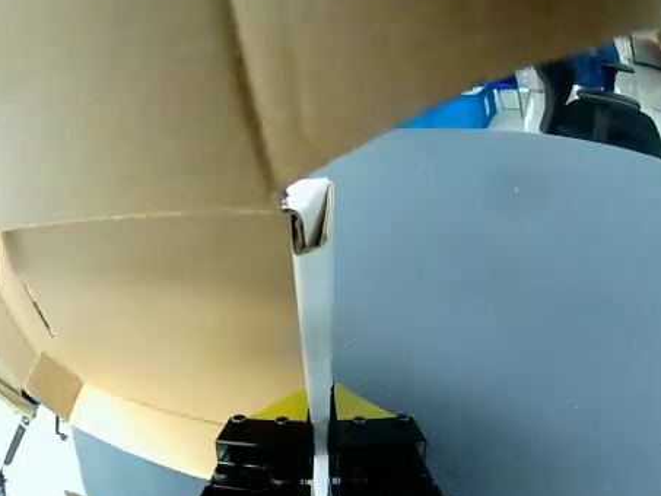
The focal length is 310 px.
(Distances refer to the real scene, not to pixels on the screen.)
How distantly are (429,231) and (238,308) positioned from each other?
21.7 centimetres

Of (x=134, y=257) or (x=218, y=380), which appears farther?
(x=218, y=380)

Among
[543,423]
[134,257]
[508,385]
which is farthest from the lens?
[508,385]

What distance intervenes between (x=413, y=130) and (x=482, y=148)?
0.458ft

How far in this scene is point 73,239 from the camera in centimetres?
9.6

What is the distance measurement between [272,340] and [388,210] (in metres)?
0.246

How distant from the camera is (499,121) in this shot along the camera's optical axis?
1.834m

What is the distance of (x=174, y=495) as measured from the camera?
17.0 centimetres

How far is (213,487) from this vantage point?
53 millimetres

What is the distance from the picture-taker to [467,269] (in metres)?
0.227

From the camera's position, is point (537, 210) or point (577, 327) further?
point (537, 210)

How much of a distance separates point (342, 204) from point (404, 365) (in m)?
0.227

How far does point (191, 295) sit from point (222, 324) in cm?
1.6

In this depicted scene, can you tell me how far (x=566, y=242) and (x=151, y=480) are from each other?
0.425 m

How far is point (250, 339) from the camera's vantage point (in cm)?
10.9

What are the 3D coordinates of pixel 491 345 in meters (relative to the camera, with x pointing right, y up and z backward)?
(0.106, -0.061, -0.174)

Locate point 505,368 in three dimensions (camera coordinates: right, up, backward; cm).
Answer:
(11.0, -7.2, -15.8)

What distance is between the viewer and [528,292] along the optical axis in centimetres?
18.7

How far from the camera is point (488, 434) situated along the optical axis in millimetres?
134

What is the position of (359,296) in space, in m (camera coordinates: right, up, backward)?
(0.025, -0.041, -0.255)

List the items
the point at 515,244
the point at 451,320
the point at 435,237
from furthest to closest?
the point at 435,237, the point at 515,244, the point at 451,320

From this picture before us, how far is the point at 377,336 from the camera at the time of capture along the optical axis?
0.716 ft

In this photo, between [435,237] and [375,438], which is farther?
[435,237]
